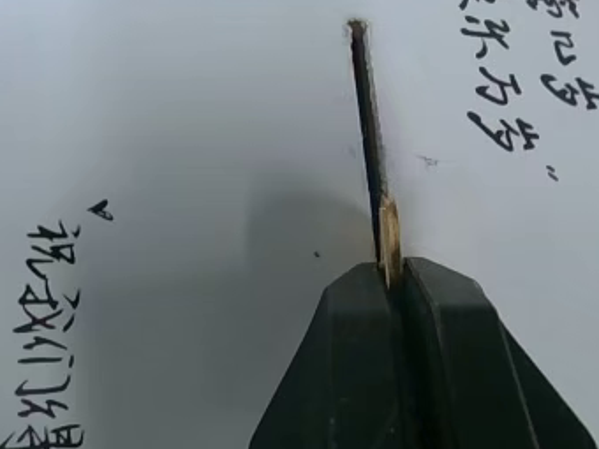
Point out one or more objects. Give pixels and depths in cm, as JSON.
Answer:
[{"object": "gold coin", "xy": [384, 250], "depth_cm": 9.5}]

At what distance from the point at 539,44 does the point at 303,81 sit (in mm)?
51

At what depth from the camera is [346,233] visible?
112 millimetres

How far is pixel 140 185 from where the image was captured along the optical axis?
11.0cm

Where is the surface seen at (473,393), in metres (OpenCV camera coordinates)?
(0.017, 0.016, 0.066)

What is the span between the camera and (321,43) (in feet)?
0.42

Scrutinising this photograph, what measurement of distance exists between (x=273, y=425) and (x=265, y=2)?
0.09 m

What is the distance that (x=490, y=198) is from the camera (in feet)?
0.40

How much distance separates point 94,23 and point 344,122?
1.80 inches

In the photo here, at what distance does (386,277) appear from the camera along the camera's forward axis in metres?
0.09

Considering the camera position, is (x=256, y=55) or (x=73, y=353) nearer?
(x=73, y=353)

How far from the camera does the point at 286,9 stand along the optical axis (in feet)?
0.42

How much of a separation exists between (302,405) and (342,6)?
8.7 centimetres

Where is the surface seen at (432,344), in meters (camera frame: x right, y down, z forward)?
(0.014, 0.013, 0.072)

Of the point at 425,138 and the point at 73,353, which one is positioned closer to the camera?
the point at 73,353

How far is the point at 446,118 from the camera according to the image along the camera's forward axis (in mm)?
126

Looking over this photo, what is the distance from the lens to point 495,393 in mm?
66
